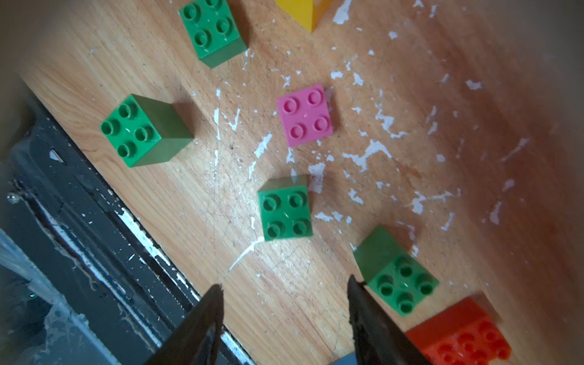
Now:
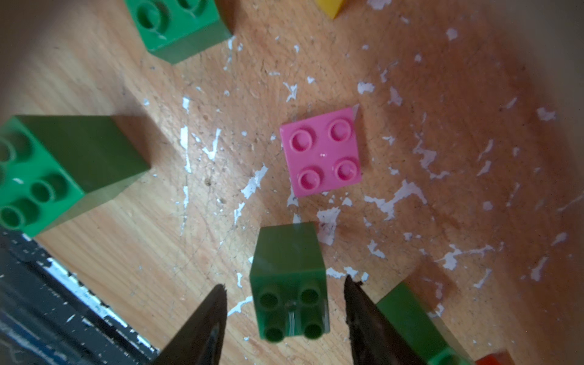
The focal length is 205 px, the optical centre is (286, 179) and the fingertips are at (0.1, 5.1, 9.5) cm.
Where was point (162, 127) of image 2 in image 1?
[203, 110]
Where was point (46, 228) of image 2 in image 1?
[137, 164]
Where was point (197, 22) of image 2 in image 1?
[227, 40]
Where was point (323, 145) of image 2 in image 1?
[304, 108]
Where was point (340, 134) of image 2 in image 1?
[314, 100]
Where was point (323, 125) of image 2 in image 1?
[304, 95]
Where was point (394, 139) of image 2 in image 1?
[360, 109]
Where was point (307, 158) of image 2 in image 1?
[294, 117]
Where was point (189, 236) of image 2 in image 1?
[218, 188]
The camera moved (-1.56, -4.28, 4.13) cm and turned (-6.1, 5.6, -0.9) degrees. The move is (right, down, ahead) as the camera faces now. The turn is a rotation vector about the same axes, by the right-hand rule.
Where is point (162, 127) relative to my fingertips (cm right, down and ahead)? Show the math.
Same point in image 1: (203, 110)
Lens distortion: small
With the camera's turn undone = (203, 110) rotated by (6.1, -5.6, 0.9) degrees = (176, 79)
Shift in y = 79 - 127 = -48 px
Pixels from centre = 79 - 179 = -100 px
Depth = (focal length · move down - pixels from centre · move ahead) / shift = (205 · (-4.28) - (-100) · 4.13) / (-48) = (-877.4 - (-413)) / (-48) = -464.4 / (-48) = 9.7 cm
Right of the camera ≈ -5.9 cm
Down from the camera ≈ -2.3 cm
Offset = (right, down, depth) - fingertips = (-5.9, -2.3, 9.7) - (0.1, 5.1, 9.5) = (-6.0, -7.4, 0.2) cm
Would closing now pinch that exact spot? no
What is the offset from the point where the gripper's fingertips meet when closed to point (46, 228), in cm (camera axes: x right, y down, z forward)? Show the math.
Same point in image 1: (137, 164)
Lens distortion: small
With the camera's turn undone = (137, 164) rotated by (6.1, -5.6, 0.9) degrees = (102, 137)
Shift in y = 137 - 228 = -91 px
Pixels from centre = 137 - 179 = -42 px
Depth = (focal length · move down - pixels from centre · move ahead) / shift = (205 · (-4.28) - (-42) · 4.13) / (-91) = (-877.4 - (-173.46)) / (-91) = -703.94 / (-91) = 7.7 cm
Right of the camera = (x - centre x) · depth / focal length = (46 - 286) · 7.7 / 205 = -9.0 cm
Down from the camera = (y - centre y) · depth / focal length = (228 - 179) · 7.7 / 205 = 1.8 cm
Offset = (right, down, depth) - fingertips = (-9.0, 1.8, 7.7) - (0.1, 5.1, 9.5) = (-9.1, -3.3, -1.8) cm
Would closing now pinch that exact spot? no
